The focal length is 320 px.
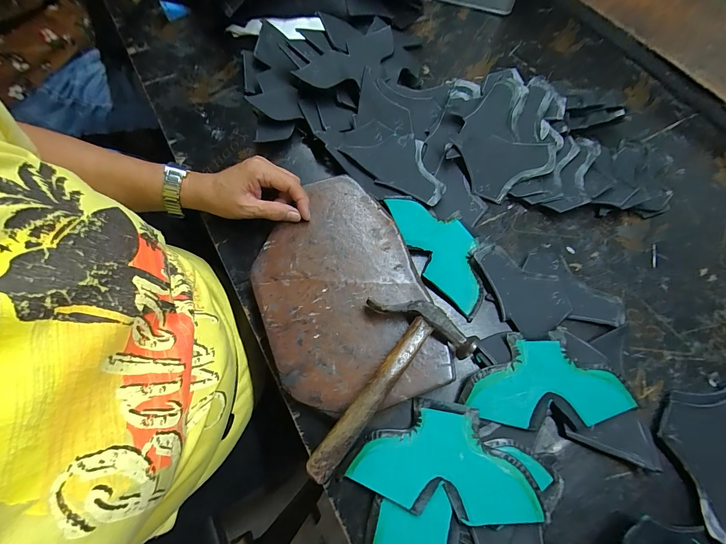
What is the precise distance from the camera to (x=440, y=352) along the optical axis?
0.323 m

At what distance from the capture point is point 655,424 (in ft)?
1.022

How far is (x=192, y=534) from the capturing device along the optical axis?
0.445 m

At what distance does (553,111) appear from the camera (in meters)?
0.425

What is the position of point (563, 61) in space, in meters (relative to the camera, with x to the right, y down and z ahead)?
(0.329, -0.345, 0.519)

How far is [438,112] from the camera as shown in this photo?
0.438 m

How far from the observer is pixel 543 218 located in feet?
1.338

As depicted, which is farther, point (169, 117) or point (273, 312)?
point (169, 117)

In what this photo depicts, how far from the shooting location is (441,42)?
0.538 meters

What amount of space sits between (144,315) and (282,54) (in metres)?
0.433

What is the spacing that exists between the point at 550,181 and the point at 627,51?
31.7cm

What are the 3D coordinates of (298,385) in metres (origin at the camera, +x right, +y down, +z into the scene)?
(-0.062, 0.110, 0.305)

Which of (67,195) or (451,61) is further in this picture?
(451,61)

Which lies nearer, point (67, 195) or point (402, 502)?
point (67, 195)

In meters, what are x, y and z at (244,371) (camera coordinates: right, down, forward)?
(-0.138, 0.116, 0.369)

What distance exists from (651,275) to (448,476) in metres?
0.340

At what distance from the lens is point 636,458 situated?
0.293 m

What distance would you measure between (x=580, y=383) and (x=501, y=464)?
0.372ft

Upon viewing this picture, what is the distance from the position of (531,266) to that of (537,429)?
17.7 cm

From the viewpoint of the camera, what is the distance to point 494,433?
0.303 metres

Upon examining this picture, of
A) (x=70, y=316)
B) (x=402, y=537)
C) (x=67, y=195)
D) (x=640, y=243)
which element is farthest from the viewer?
(x=640, y=243)

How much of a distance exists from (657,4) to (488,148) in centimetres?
46.3

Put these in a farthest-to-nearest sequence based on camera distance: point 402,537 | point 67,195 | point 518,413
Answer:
1. point 518,413
2. point 402,537
3. point 67,195
